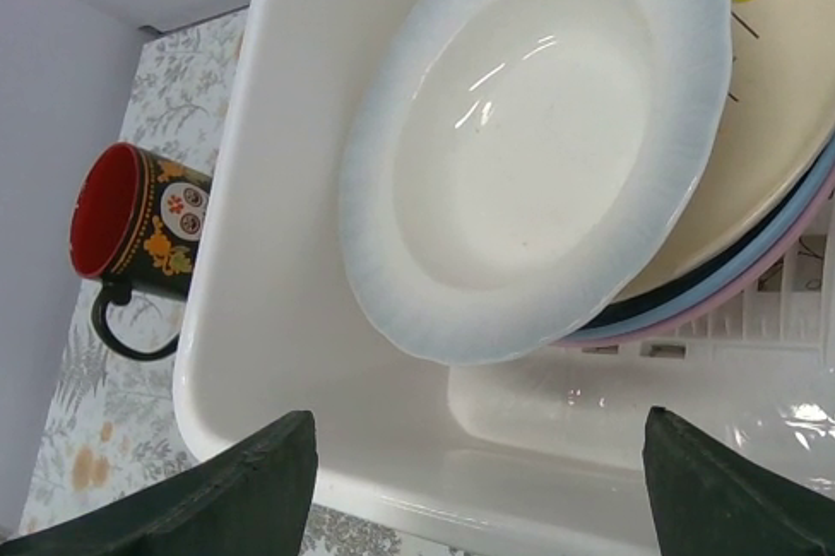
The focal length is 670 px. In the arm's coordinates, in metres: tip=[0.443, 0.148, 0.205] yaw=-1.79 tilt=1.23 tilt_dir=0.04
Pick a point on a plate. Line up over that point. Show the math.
Plate: at (529, 144)
Where the gripper would land: (723, 475)
Gap right in the picture ≈ -0.038 m
Gap up in the picture ≈ 0.126 m
Picture right, in the arm's axes = (cos(yaw), sin(yaw)) = (cos(-1.79), sin(-1.79)) = (-0.217, -0.976)
Picture up, in the arm's axes = (-sin(yaw), cos(yaw)) = (0.976, -0.217)
Move = gap right · picture right + gap up · picture up = -0.038 · (-0.217, -0.976) + 0.126 · (0.976, -0.217) = (0.131, 0.010) m
Goal = tip + move = (0.443, 0.148) + (0.131, 0.010) = (0.574, 0.158) m
Distance to move = √(0.131² + 0.010²) = 0.131 m
Lined up to begin with (within 0.02 m)? 0.131 ≥ 0.02, so no
